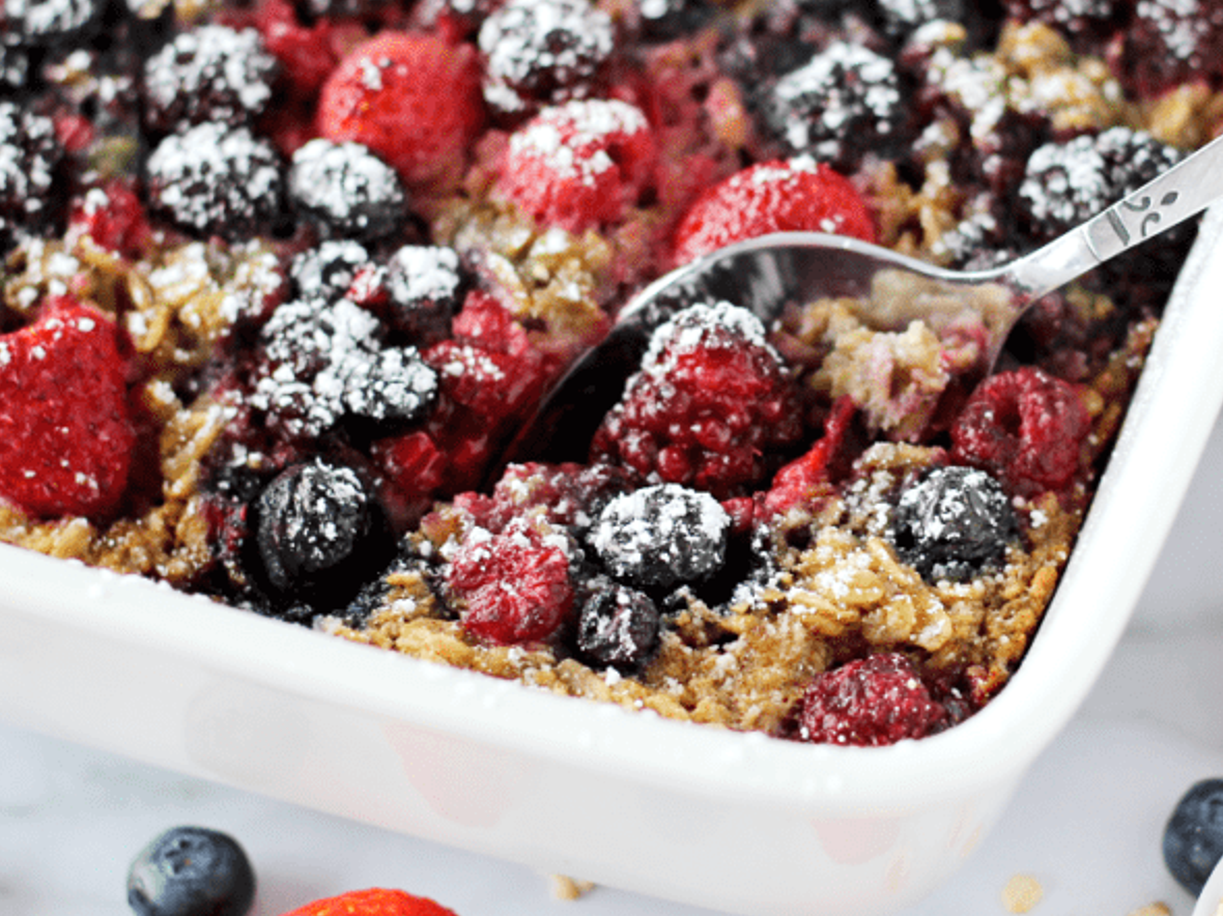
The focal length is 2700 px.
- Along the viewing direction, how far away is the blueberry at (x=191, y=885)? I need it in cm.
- Around 33.6 cm.
